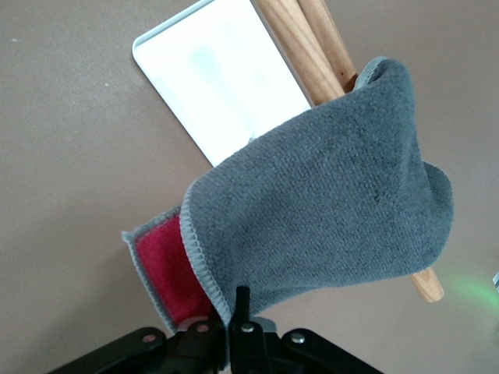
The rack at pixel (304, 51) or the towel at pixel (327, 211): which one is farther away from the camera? the rack
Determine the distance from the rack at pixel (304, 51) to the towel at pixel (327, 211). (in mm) about 93 mm
